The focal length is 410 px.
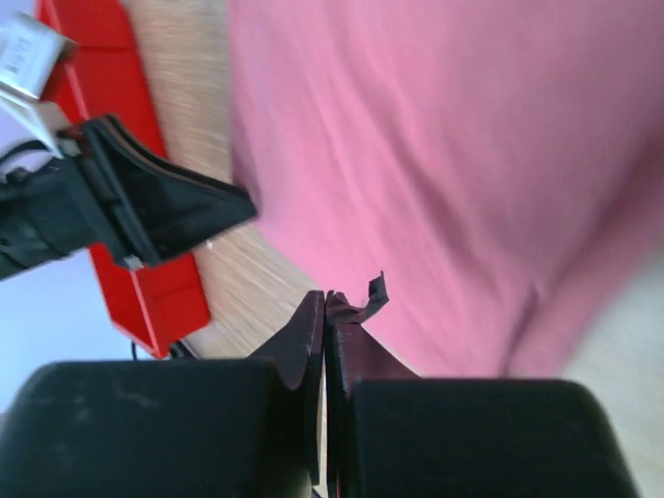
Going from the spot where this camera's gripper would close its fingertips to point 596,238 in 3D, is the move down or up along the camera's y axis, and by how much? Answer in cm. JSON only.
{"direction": "up", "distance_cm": 2.2}

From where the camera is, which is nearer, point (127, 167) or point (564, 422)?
point (564, 422)

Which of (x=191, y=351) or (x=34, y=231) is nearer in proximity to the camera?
(x=34, y=231)

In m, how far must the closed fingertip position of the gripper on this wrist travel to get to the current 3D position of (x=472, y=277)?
0.091

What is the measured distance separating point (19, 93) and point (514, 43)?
0.259 m

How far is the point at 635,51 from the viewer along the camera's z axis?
5.25 inches

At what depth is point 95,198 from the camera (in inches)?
9.72

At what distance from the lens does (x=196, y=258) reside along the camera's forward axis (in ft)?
1.681

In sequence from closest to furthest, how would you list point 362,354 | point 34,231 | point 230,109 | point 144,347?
point 362,354 → point 34,231 → point 230,109 → point 144,347

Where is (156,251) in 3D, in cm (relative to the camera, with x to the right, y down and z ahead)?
(-11.9, 0.2, 27.2)

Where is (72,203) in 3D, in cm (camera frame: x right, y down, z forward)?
(-16.4, -2.8, 25.3)

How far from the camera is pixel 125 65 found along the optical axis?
0.458 meters

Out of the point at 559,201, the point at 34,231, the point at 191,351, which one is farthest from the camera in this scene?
the point at 191,351

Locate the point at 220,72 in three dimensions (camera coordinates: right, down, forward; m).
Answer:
(-0.096, -0.150, 0.344)

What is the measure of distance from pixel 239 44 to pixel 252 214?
12.6 cm

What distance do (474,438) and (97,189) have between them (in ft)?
0.895

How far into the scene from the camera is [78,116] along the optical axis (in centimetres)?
64.4

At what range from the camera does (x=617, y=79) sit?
13.9 centimetres

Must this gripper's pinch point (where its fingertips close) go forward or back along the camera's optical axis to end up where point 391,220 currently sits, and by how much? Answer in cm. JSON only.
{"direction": "forward", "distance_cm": 8.5}

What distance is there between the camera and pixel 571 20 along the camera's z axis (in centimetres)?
14.5

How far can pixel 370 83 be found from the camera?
0.720 ft

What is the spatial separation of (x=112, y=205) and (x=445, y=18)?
0.217 meters

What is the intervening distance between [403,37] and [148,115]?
1.251 ft

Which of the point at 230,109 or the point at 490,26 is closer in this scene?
the point at 490,26

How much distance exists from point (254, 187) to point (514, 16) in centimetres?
21.8

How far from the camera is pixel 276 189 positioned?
1.007ft

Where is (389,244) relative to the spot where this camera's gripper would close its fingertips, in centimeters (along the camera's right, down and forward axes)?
(3.6, -2.0, 9.2)
